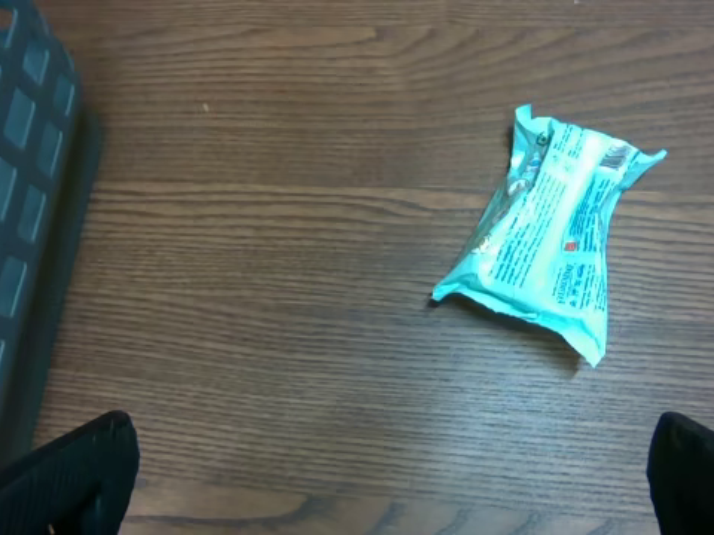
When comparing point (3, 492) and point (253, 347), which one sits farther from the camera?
point (253, 347)

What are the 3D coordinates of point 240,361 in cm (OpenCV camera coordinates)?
(-5.9, 4.8, 24.7)

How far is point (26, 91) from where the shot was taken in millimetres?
225

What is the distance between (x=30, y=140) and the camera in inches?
8.99

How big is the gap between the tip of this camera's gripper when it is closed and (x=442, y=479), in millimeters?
140

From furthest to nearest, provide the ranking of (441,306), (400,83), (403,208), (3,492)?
1. (400,83)
2. (403,208)
3. (441,306)
4. (3,492)

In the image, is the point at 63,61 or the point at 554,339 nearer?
the point at 554,339

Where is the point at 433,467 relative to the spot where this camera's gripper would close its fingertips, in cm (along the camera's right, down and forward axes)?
(3.0, 5.7, 12.3)

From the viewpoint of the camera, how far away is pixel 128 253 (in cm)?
27.8

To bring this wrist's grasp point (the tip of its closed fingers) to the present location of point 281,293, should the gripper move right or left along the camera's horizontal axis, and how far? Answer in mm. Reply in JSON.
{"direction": "left", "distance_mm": 44}

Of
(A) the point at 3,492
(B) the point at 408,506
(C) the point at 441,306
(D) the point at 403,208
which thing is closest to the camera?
(A) the point at 3,492

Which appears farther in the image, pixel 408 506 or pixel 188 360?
pixel 188 360

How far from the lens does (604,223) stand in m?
0.223

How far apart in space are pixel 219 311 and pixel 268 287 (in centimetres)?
2.8

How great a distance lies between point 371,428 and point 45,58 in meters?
0.233

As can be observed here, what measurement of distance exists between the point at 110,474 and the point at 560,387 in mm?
195

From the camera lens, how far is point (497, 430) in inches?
8.66

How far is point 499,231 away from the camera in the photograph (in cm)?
22.5

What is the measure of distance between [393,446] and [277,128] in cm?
19.4

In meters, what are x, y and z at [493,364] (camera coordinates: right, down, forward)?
(0.066, 0.047, 0.231)

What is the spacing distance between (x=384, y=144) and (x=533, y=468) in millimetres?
189

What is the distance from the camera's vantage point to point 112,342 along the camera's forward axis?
26.0 centimetres

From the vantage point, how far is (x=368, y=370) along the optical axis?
23.7 centimetres

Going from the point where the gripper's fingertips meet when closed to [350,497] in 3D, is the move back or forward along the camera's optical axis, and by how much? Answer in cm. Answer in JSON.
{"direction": "forward", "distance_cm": 12.3}

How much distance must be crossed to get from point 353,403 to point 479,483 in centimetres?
6.8

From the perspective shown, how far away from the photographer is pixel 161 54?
33.1cm

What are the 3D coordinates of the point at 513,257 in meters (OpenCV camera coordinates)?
(0.072, -0.004, 0.219)
